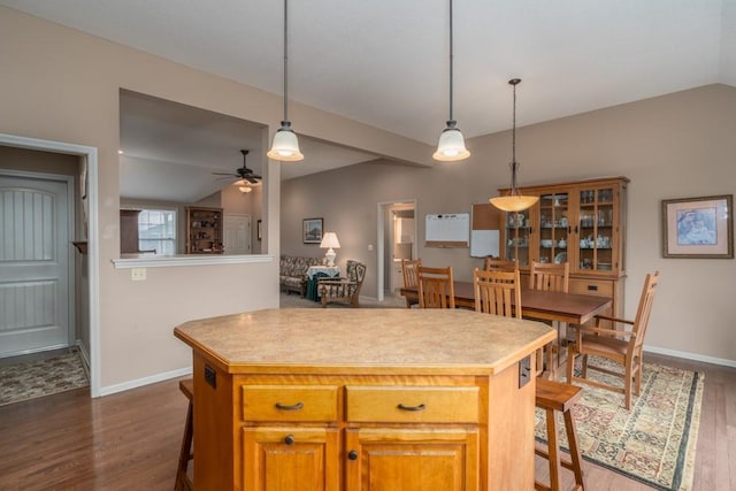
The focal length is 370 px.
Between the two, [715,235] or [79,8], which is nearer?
[79,8]

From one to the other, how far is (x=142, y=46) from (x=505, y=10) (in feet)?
9.28

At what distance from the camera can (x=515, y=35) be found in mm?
2803

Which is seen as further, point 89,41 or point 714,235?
point 714,235

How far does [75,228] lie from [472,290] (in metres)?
4.54

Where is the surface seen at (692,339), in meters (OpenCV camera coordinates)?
(3.49, 1.01, 3.95)

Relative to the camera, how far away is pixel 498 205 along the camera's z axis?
152 inches

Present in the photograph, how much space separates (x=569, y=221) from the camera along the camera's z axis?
14.4 feet

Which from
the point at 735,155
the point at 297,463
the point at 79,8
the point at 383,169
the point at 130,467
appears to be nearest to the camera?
the point at 297,463

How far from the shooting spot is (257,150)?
6.18 m

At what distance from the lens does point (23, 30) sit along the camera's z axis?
258cm

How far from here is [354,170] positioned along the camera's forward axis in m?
7.57

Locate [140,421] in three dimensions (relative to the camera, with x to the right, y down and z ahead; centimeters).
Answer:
(-160, 124, 258)

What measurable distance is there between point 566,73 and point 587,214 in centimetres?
165

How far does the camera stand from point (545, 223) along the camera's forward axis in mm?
4629

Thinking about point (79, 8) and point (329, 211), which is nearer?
point (79, 8)

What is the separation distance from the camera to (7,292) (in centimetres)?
393

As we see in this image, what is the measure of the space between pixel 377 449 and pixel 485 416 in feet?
1.21

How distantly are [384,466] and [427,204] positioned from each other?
5.38 meters

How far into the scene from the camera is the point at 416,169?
21.1ft

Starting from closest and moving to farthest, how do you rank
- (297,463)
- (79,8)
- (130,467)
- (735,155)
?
(297,463), (130,467), (79,8), (735,155)

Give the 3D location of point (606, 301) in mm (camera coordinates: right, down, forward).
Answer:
(2122, 501, 3262)

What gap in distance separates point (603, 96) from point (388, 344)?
4.16m
